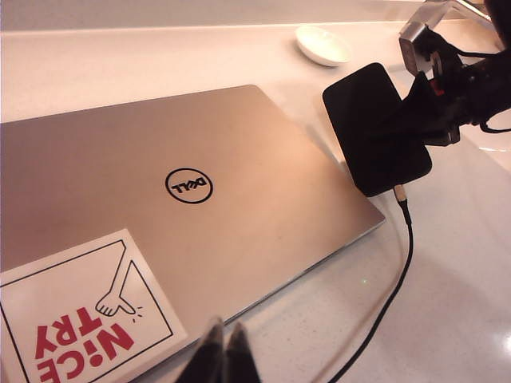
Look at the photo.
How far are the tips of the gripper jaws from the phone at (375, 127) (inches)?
14.1 inches
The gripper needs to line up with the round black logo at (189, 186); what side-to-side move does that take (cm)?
5.5 centimetres to the left
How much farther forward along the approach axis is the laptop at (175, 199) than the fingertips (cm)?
18.9 centimetres
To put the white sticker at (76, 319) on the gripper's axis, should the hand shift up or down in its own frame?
Down
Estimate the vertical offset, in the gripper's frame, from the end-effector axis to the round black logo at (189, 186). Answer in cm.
6.5 centimetres down
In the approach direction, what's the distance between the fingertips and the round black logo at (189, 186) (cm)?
20.7 centimetres
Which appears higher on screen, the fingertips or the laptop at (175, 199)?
The laptop at (175, 199)
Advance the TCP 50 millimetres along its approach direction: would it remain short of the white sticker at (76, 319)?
Yes
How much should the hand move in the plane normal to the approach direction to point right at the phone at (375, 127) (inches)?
5.2 inches to the right, then 2.1 inches down
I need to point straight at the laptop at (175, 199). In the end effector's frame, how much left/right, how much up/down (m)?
0.063 metres to the left, then 0.069 metres down
